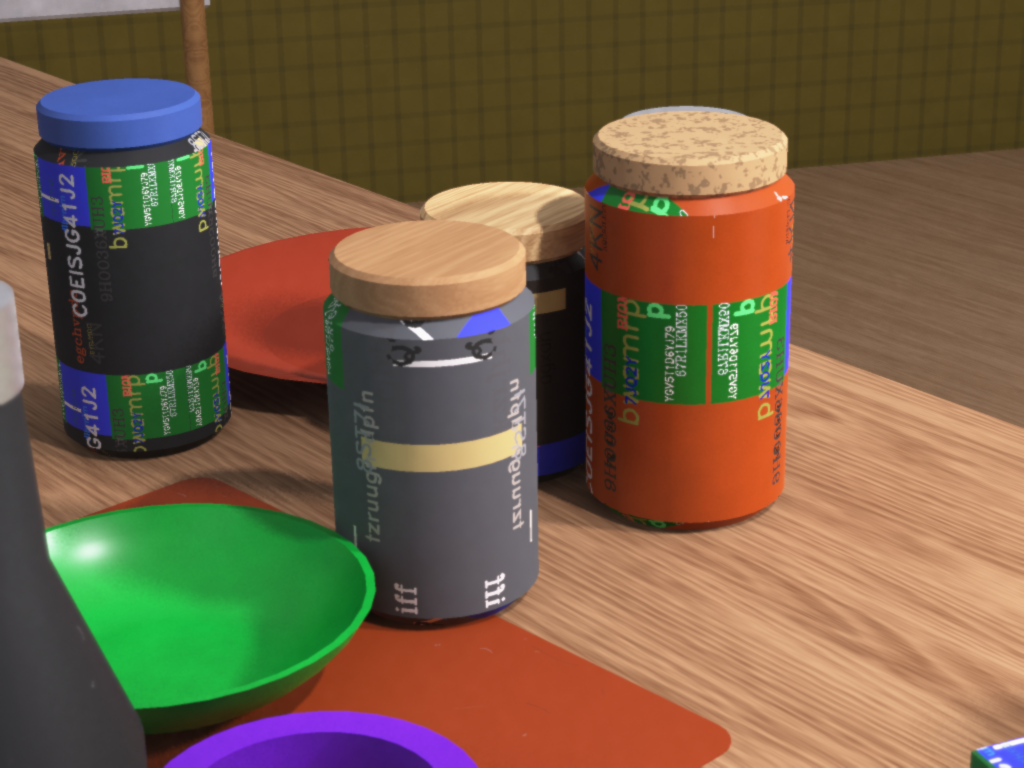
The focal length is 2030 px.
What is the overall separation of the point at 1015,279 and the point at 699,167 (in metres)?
2.844

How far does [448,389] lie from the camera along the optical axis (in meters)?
0.683

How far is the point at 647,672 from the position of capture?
0.690 meters

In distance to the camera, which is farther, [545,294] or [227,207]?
[227,207]

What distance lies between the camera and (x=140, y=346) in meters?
0.840

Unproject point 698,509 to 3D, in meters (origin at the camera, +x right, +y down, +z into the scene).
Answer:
(0.072, 0.048, 0.781)

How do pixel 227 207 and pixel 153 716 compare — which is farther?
pixel 227 207

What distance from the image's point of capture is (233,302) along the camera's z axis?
1.013m

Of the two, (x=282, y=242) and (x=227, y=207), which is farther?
(x=227, y=207)

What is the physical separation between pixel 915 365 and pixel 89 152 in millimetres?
2422

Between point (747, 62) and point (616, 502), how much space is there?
3318 mm

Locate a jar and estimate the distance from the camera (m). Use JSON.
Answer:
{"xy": [133, 266], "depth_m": 0.827}

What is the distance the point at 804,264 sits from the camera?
11.675 ft

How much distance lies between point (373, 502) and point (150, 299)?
0.592ft

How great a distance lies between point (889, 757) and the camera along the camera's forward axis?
0.639 metres

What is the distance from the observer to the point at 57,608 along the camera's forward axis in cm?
37.9

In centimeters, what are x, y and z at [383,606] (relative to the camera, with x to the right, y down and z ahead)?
(-4.5, 7.9, 71.8)

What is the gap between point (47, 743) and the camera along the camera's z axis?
1.220 ft
